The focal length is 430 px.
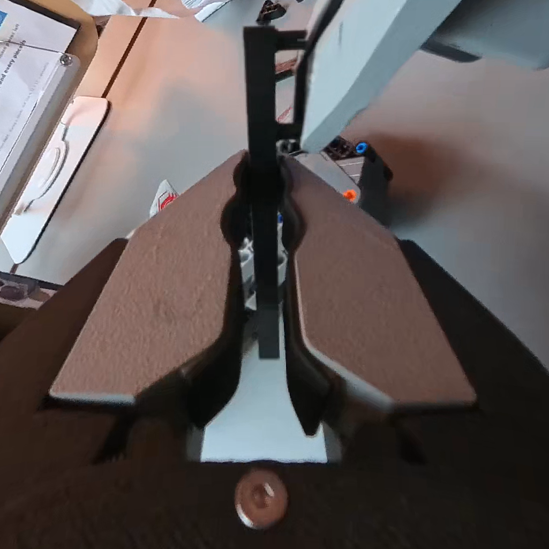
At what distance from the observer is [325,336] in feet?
0.25

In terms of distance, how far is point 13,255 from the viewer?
1.746ft

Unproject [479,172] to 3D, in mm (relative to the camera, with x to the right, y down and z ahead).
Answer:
(86, -45, 175)

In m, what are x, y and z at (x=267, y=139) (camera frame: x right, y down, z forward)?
(-0.002, -0.039, 0.117)

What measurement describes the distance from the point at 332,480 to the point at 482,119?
0.17 metres

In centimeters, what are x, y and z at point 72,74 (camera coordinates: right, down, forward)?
(-21.2, -21.4, 41.8)

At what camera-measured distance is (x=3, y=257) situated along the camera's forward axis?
22.19 inches

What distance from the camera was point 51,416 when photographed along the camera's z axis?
0.217ft

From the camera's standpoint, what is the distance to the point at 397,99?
0.21 metres

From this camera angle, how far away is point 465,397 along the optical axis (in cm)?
6.9

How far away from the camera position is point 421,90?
0.667 ft

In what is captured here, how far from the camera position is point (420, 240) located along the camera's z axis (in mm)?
185

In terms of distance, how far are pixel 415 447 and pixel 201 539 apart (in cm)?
3.0

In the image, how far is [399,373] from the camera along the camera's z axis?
0.237 ft

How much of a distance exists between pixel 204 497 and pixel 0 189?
17.35 inches
